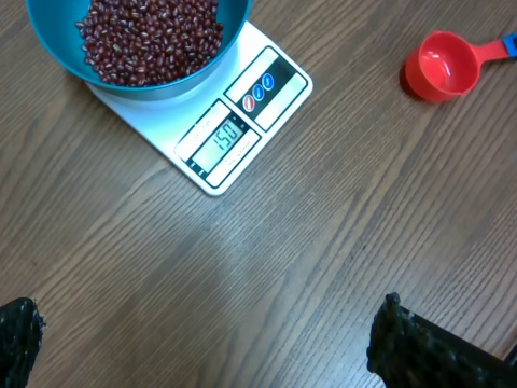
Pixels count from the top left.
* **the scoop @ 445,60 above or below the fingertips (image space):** above
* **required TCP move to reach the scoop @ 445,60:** right by 23.7 cm, up by 4.0 cm, forward by 30.5 cm
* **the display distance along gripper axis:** 24.8 cm
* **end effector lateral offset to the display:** right by 1.1 cm
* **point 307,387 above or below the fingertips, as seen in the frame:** below
